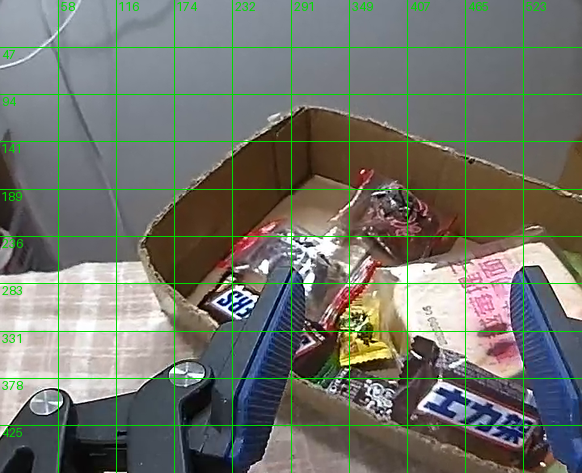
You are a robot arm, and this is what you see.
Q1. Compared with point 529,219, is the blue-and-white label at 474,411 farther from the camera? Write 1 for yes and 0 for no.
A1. 0

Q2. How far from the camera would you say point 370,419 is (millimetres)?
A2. 190 mm

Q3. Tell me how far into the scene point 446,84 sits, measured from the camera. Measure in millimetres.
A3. 677 mm

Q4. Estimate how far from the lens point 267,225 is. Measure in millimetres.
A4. 334 mm

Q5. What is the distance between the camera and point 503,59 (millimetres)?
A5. 654 mm

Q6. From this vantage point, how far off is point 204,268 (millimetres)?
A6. 308 mm

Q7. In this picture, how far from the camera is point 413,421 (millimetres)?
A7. 190 mm

